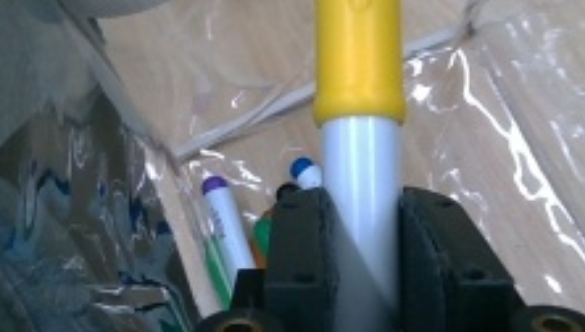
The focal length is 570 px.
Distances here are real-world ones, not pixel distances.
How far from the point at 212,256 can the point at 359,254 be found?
0.704ft

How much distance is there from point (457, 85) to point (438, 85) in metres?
0.011

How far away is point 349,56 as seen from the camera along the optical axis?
0.114 metres

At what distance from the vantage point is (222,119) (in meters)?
0.344

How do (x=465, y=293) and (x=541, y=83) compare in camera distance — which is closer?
(x=465, y=293)

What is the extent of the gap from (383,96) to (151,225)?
9.78 inches

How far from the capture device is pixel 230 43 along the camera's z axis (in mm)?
363

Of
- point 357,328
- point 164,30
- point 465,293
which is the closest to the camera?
point 465,293

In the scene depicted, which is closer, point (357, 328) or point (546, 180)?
point (357, 328)

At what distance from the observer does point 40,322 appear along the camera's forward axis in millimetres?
323

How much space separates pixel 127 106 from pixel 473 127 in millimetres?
189

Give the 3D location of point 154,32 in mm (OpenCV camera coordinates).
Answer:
(-87, -84, 371)

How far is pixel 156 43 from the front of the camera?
0.368 metres

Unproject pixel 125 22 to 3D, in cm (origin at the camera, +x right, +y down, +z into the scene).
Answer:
(-10.7, -9.2, 37.6)

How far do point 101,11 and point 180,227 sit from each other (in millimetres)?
160

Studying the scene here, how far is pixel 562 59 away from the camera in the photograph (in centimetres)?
33.7

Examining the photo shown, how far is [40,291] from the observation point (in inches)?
12.96

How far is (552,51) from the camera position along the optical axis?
0.339 meters

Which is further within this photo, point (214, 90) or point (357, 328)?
point (214, 90)

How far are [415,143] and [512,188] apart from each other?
5.9cm

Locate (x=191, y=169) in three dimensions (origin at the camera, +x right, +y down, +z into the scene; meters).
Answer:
(-0.058, 0.003, 0.335)

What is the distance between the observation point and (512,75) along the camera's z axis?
33.7 centimetres

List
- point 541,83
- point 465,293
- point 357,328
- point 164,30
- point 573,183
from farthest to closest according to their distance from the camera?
point 164,30 → point 541,83 → point 573,183 → point 357,328 → point 465,293
